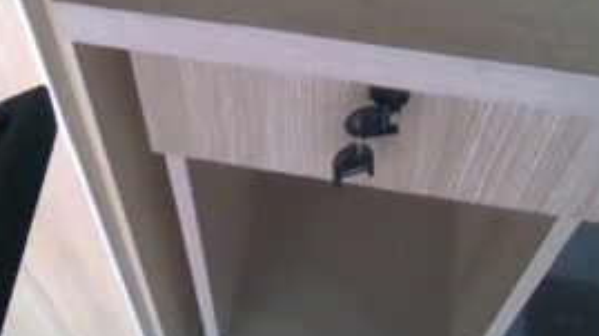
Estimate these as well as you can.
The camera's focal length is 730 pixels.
the spot at pixel (134, 288)/the black handle near (359, 130) farther from lens = The spot at pixel (134, 288)
measured depth of the spot at pixel (107, 94) = 41.4 centimetres
d(the black handle near (359, 130), the spot at pixel (134, 288)) = 30.9 centimetres
the spot at pixel (272, 221) depth estimate = 87.3 centimetres
the spot at pixel (185, 270) z-depth = 70.1 centimetres
